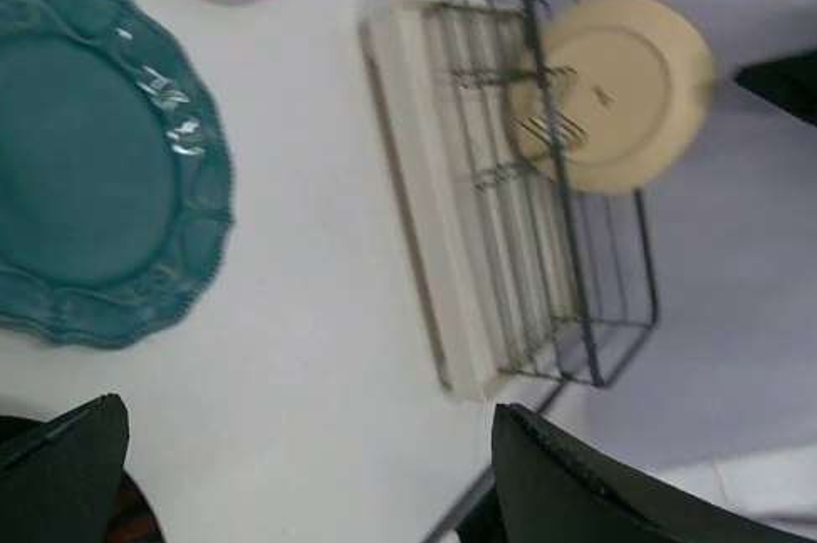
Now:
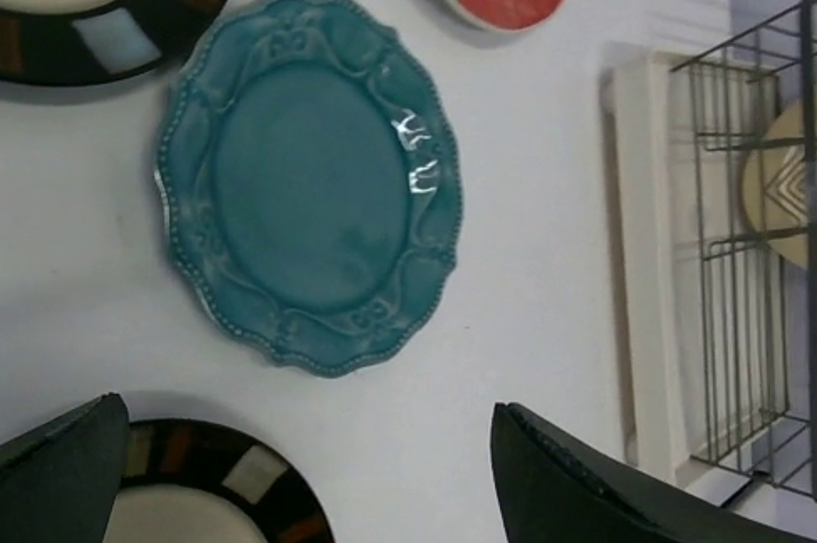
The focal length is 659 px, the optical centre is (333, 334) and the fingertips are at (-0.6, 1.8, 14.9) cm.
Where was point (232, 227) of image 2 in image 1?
out of view
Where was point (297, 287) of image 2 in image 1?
[65, 265]
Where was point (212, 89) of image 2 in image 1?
out of view
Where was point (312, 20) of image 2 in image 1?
out of view
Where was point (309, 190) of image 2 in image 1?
[62, 165]
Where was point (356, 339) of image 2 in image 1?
[139, 308]
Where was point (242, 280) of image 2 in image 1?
[0, 266]
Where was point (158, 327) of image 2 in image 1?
out of view
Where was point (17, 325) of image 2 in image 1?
out of view
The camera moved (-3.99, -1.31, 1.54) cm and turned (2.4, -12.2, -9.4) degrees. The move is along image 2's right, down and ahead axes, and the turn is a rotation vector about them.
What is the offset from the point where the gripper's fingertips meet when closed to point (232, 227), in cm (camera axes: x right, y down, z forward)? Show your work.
Same point in image 1: out of view, so can't triangulate
Depth by eye ≈ 33.6 cm
Right of the camera = (x - centre x) * depth / focal length = (232 - 333) * 33.6 / 659 = -5.1 cm
Down from the camera = (y - centre y) * depth / focal length = (227 - 334) * 33.6 / 659 = -5.5 cm
From the fingertips = (right, down, depth) - fingertips = (-5.1, -5.5, 33.6) - (-0.6, 1.8, 14.9) = (-4.5, -7.3, 18.7) cm
Would closing now pinch that exact spot? no
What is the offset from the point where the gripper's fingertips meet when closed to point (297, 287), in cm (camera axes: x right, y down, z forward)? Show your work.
Same point in image 1: (65, 265)
Lens distortion: small
With the camera's turn undone = (65, 265) rotated by (-2.4, 12.2, 9.4) degrees = (229, 267)
Disparity in x = 229 - 297 = -68 px
Pixels from centre = 229 - 333 = -104 px
Depth = (focal length * move right - pixels from centre * move ahead) / disparity = (659 * (-3.99) - (-104) * 1.54) / (-68) = (-2629.41 - (-160.16)) / (-68) = -2469.25 / (-68) = 36.3 cm
Right of the camera = (x - centre x) * depth / focal length = (297 - 333) * 36.3 / 659 = -2.0 cm
Down from the camera = (y - centre y) * depth / focal length = (287 - 334) * 36.3 / 659 = -2.6 cm
From the fingertips = (right, down, depth) - fingertips = (-2.0, -2.6, 36.3) - (-0.6, 1.8, 14.9) = (-1.4, -4.4, 21.4) cm
Would closing now pinch that exact spot? no
